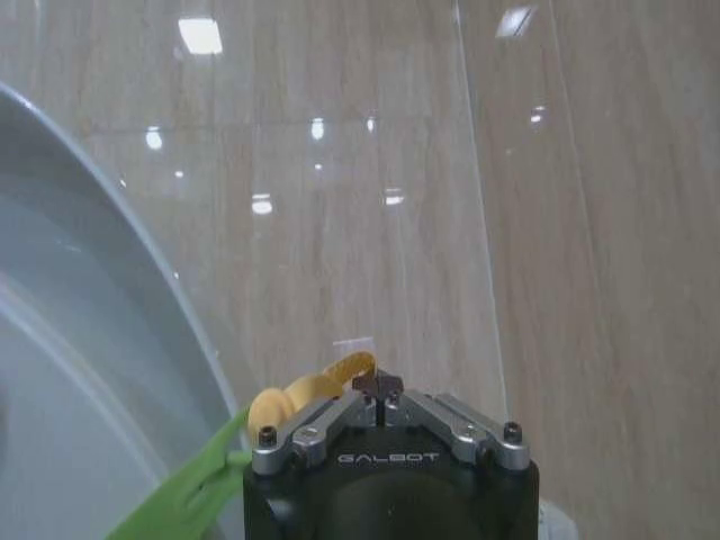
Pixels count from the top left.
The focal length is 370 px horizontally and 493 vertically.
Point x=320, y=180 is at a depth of 0.75m.
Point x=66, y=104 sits 0.74m from the camera.
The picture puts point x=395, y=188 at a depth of 0.76m.
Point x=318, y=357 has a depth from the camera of 0.69m.
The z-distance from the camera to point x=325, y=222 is 0.74m.
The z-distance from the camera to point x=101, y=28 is 0.77m.
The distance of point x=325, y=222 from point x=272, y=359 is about 0.23m.
